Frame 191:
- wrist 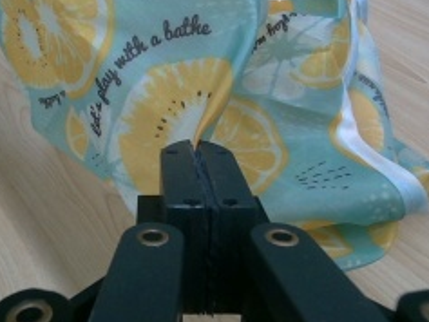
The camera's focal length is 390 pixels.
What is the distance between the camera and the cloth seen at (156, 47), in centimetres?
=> 13.5cm.
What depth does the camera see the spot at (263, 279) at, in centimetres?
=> 6.8cm.
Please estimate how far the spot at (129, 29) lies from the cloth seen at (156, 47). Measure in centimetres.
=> 1.2cm.
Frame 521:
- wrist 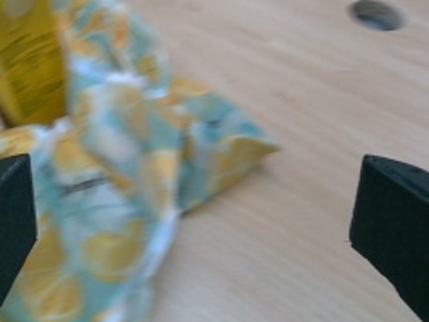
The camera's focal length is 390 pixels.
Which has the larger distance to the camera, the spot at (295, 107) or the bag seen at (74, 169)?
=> The spot at (295, 107).
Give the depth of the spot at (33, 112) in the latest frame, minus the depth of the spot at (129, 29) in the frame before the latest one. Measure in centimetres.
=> 10.1cm.
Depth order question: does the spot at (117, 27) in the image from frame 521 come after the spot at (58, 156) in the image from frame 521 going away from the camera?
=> Yes.
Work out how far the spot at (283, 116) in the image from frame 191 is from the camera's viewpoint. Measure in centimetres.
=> 16.9cm.
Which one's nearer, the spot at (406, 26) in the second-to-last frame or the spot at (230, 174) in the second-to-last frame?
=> The spot at (230, 174) in the second-to-last frame.
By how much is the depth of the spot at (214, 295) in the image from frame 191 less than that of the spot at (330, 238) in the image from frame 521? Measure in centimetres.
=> 16.0cm.
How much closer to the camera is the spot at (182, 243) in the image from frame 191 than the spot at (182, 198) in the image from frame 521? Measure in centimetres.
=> 17.0cm.
